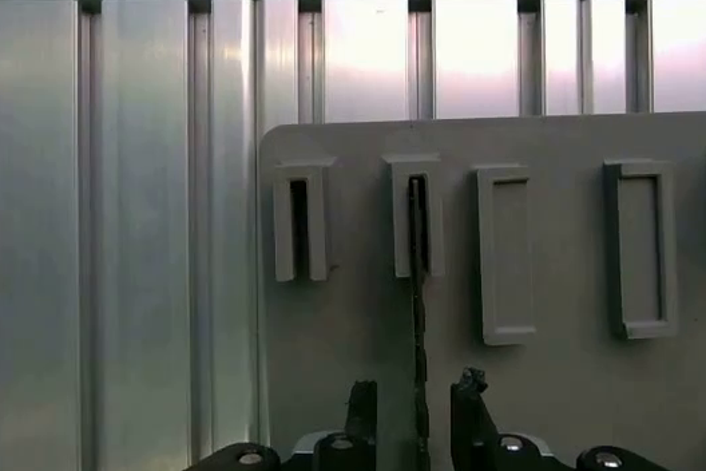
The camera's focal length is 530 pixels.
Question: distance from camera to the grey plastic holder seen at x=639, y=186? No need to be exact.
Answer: 18 cm

